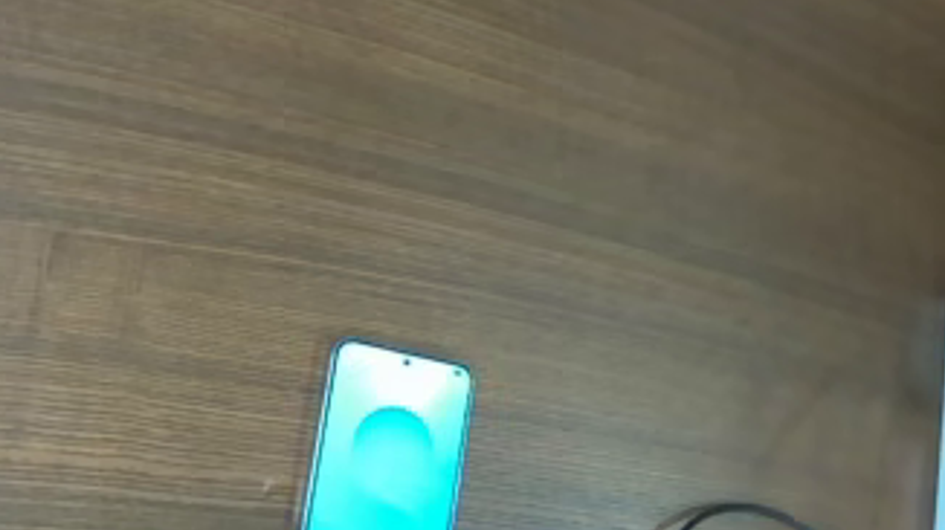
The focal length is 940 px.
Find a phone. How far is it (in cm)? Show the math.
Pixel: (398, 395)
Edges: (306, 502), (452, 523)
Apparent span = sqrt((452 - 306)^2 + (523 - 502)^2) = 148 px
Real span ≈ 6.9 cm
Depth = focal length * real span / apparent span = 940 * 6.9 / 148 = 43.8 cm
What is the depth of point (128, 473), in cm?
38.6
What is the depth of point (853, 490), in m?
0.546
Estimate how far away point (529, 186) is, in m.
0.468
